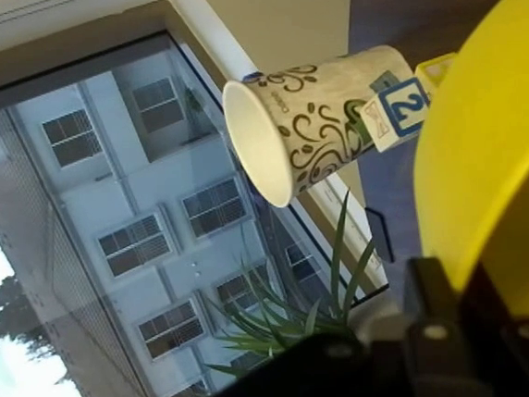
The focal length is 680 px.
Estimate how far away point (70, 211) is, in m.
1.44
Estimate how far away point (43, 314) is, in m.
1.38
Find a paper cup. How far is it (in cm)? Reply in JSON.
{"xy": [291, 107], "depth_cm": 41.4}
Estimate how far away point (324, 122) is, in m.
0.42
